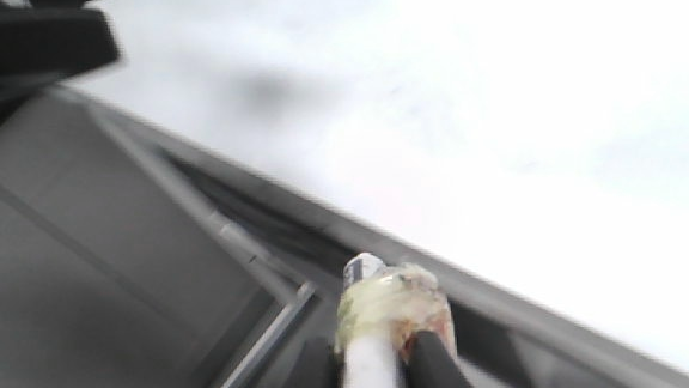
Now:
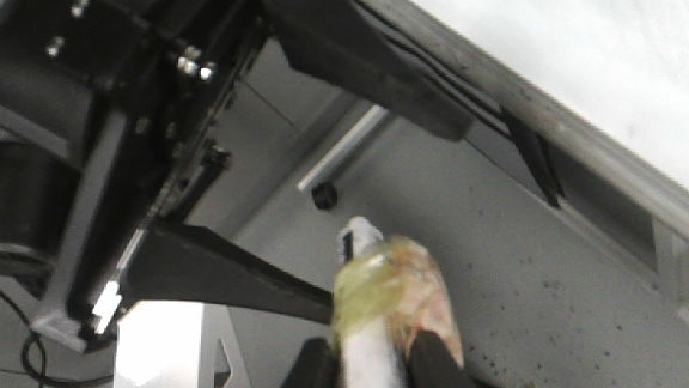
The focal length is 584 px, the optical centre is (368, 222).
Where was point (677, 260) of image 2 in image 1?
[553, 384]
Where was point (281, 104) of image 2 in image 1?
[188, 322]
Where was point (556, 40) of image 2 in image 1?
[382, 192]
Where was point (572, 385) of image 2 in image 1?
out of view
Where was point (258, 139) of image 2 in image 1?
[165, 360]
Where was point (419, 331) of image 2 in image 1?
moved
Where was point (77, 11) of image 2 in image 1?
out of view
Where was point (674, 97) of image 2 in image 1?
[468, 216]
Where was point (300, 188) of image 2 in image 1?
out of view
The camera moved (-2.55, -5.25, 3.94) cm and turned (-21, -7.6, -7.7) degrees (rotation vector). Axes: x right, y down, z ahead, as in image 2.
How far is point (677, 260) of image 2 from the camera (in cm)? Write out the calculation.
Same point in image 1: (553, 384)
Lens distortion: small
Without the rotation = (553, 384) rotated by (21, 7.6, 7.7) degrees = (624, 197)
Shift in y = 197 - 260 = -63 px
Pixels from centre = 197 - 222 = -25 px
Depth = (focal length × move down - pixels from centre × move ahead) / shift = (584 × (-5.25) - (-25) × 3.94) / (-63) = (-3066 - (-98.5)) / (-63) = -2967.5 / (-63) = 47.1 cm
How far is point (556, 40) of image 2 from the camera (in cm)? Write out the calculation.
Same point in image 1: (382, 192)
Lens distortion: small
Without the rotation = (382, 192) rotated by (21, 7.6, 7.7) degrees = (486, -31)
Shift in y = -31 - 40 = -71 px
Pixels from centre = -31 - 222 = -253 px
Depth = (focal length × move down - pixels from centre × move ahead) / shift = (584 × (-5.25) - (-253) × 3.94) / (-71) = (-3066 - (-996.82)) / (-71) = -2069.18 / (-71) = 29.1 cm
